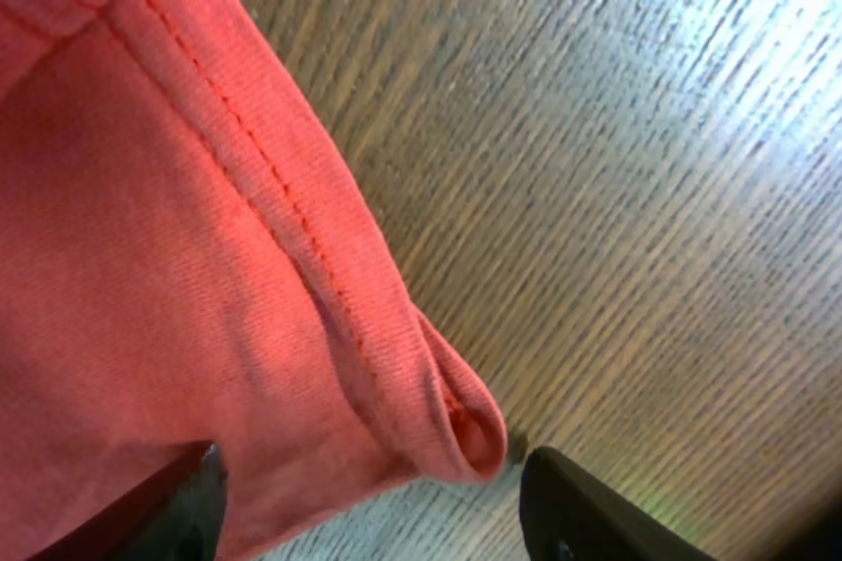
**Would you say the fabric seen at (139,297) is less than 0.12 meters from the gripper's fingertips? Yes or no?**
Yes

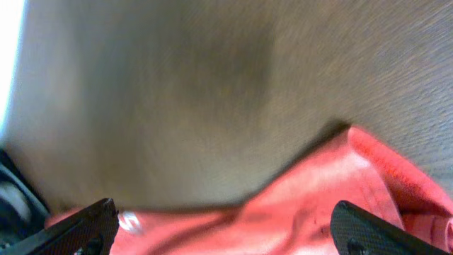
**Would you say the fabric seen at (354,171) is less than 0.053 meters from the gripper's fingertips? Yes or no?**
No

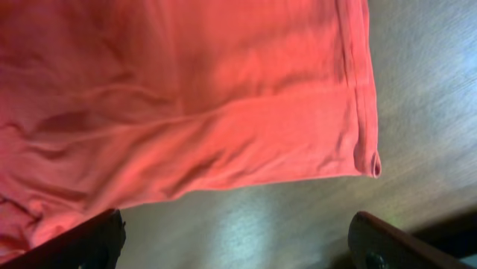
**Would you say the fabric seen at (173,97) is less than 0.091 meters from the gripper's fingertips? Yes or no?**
No

